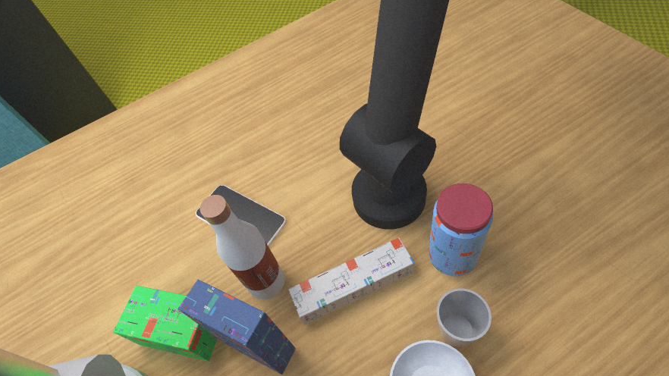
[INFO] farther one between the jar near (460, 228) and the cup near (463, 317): The cup
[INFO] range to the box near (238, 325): 46.4 cm
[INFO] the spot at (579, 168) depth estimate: 71.0 cm
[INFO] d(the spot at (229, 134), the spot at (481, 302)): 56.7 cm
